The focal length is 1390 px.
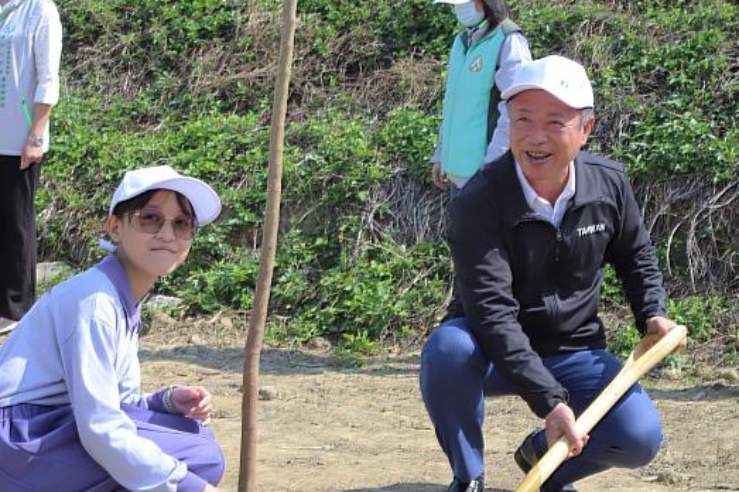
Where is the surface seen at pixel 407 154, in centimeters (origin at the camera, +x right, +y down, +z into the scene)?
(24, -58, 880)

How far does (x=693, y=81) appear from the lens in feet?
28.2

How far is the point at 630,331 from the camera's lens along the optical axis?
7.38 meters

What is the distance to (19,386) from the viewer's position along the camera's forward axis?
386 cm

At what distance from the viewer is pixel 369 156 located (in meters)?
8.85

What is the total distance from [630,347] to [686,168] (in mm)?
1333

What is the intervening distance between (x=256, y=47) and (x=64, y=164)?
179 cm

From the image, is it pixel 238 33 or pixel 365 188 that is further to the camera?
pixel 238 33

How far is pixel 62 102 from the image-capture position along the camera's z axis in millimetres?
9883

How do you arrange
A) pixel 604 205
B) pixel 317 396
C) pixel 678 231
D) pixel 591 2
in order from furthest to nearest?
1. pixel 591 2
2. pixel 678 231
3. pixel 317 396
4. pixel 604 205

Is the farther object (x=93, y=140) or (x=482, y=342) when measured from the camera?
(x=93, y=140)

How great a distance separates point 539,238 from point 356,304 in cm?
348

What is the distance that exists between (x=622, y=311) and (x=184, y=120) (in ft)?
12.0

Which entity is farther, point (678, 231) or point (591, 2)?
point (591, 2)

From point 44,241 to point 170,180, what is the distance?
17.9ft

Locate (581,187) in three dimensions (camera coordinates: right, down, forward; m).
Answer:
(0.69, -0.19, 4.52)

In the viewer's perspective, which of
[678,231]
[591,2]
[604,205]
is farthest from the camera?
[591,2]

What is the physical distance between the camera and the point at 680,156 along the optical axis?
8.12 metres

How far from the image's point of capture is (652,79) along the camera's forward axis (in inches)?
345

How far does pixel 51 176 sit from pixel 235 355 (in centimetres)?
237

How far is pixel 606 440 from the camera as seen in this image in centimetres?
454

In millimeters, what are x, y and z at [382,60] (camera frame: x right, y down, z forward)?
(91, -1323, 9901)

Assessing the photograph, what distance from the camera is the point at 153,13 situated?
10.7 m
